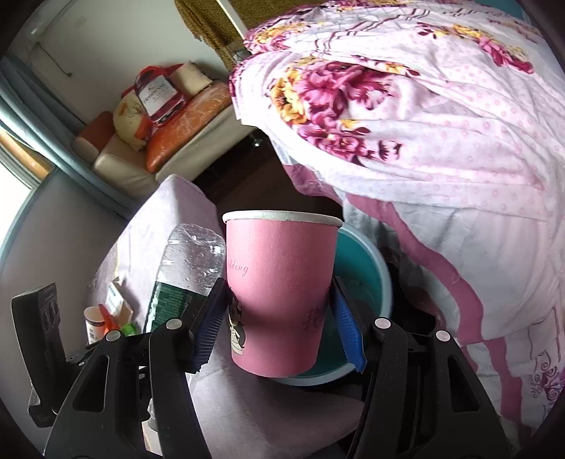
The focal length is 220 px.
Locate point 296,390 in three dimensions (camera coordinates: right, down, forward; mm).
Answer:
(26, 248, 262)

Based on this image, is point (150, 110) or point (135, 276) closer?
point (135, 276)

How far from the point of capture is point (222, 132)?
3.461 feet

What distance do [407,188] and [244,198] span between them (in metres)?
1.03

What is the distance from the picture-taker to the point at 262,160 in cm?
122.3

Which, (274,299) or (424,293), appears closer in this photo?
(274,299)

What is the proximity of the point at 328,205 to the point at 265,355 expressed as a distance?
0.85 meters

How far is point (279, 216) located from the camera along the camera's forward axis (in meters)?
0.09

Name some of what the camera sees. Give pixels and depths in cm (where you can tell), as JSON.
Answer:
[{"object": "floral quilt", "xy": [424, 106], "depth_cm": 15.5}, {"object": "carton", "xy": [118, 300], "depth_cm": 32.9}, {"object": "small white tub", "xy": [94, 323]}, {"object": "upright pink paper cup", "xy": [281, 297], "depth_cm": 9.1}, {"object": "sofa", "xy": [159, 141], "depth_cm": 104.1}, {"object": "teal bin", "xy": [367, 282]}]

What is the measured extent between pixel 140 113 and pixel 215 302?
1.53 meters

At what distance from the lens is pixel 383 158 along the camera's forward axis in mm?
200

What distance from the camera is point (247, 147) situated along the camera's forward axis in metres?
1.33

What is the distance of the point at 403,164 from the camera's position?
0.576 ft

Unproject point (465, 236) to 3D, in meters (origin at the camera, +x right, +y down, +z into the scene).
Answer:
(0.165, 0.008, 0.140)

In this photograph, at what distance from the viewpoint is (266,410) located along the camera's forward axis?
188mm

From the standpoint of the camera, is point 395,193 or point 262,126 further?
point 262,126

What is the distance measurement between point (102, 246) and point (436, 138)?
128.6 centimetres

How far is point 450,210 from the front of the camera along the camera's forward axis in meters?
0.14
